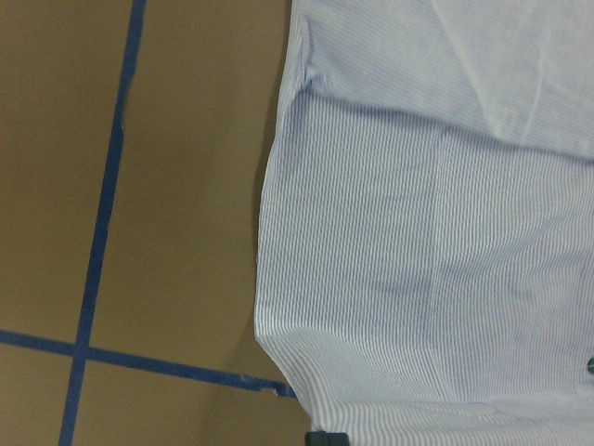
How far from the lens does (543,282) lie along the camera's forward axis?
323 mm

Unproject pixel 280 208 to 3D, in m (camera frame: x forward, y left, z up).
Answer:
(0.310, 0.012, 0.012)

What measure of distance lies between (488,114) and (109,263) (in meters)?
0.30

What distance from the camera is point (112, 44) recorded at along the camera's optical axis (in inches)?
12.00

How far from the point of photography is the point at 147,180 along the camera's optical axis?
12.30 inches

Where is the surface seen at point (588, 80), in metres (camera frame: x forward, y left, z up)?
(0.313, -0.213, 0.106)

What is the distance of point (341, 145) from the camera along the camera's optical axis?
12.20 inches

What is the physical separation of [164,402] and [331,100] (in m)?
0.25

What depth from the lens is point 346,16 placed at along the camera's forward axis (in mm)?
301

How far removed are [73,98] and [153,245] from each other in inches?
4.68

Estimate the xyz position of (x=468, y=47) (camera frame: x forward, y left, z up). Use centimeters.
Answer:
(31.1, -12.3, 12.8)

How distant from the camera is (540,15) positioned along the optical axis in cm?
31.0

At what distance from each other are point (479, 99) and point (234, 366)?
0.27m

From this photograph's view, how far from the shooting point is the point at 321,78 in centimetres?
30.6

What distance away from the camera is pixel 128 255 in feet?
1.03

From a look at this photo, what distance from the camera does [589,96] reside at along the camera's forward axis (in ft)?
1.03

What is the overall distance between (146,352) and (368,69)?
262 mm

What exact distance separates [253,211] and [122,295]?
11.4 cm
